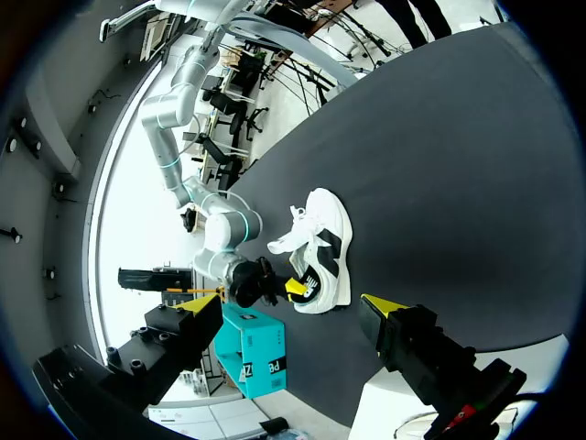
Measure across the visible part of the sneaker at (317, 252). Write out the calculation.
Actual size: about 24.1 cm
Edges: (297, 208), (340, 304)
Size in the image = sqrt((340 - 297)^2 + (304 - 208)^2) = 105 px
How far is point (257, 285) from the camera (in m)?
0.421
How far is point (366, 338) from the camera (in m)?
0.345
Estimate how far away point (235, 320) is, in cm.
59.4
